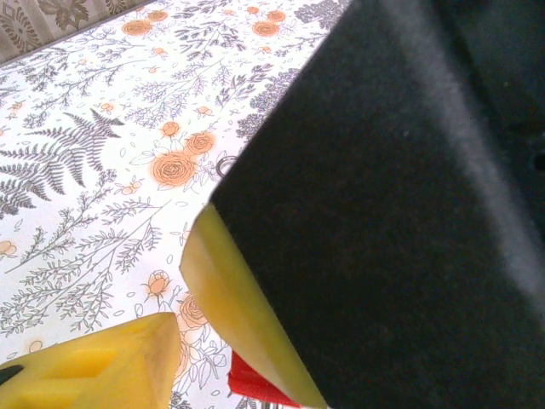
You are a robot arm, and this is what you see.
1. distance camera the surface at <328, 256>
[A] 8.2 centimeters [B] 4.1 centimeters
B
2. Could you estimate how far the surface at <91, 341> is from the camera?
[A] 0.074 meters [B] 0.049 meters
A
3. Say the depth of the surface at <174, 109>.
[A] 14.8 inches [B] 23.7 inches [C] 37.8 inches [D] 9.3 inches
A
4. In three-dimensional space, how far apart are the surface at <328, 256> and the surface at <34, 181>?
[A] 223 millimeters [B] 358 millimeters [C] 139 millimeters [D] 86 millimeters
B
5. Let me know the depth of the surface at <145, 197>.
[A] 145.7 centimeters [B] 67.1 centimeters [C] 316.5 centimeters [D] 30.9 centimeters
D
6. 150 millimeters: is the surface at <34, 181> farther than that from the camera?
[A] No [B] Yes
B
